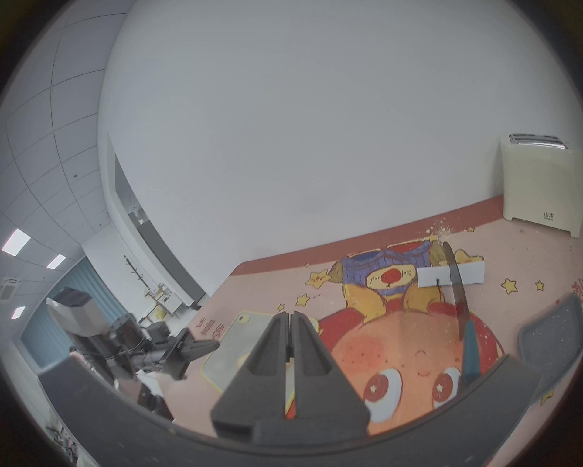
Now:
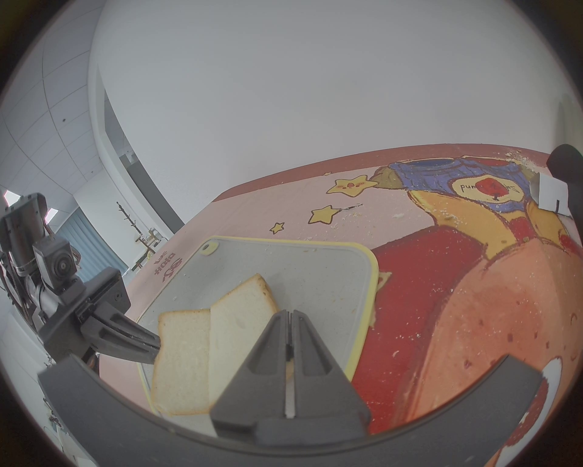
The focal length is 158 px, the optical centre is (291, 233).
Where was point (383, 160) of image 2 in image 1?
[339, 253]
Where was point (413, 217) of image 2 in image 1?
[338, 303]
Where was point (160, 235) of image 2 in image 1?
[169, 291]
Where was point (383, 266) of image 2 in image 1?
[320, 327]
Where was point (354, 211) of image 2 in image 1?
[315, 299]
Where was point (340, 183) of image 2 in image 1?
[312, 276]
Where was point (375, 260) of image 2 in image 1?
[317, 325]
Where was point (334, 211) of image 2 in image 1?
[307, 298]
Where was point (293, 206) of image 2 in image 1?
[288, 293]
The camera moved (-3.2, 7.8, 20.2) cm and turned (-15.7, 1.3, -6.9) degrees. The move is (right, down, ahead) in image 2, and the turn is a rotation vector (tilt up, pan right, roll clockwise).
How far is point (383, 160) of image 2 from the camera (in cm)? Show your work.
Same point in image 1: (339, 253)
Lens distortion: too large to triangulate
Depth ≈ 22.9 cm
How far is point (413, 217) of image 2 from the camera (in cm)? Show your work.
Same point in image 1: (338, 303)
Lens distortion: too large to triangulate
Depth ≈ 11.8 cm
